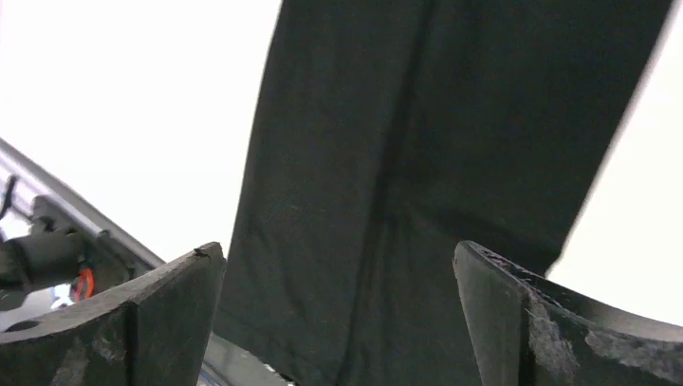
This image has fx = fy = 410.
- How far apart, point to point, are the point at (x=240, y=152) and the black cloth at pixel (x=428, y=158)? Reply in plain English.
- Looks like 168 mm.
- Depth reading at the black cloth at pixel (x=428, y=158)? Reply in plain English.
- 278 mm from the camera.
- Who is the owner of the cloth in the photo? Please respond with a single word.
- Unknown.
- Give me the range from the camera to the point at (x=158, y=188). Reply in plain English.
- I'd estimate 415 mm.
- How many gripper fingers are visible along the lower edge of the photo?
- Two gripper fingers.
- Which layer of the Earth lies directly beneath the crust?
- The mantle.
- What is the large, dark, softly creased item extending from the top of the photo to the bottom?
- It is a piece of black cloth.
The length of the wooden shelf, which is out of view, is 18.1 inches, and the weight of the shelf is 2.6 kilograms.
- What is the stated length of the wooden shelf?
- The stated length of the wooden shelf is 18.1 inches.
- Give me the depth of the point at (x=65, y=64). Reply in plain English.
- It's about 477 mm away.
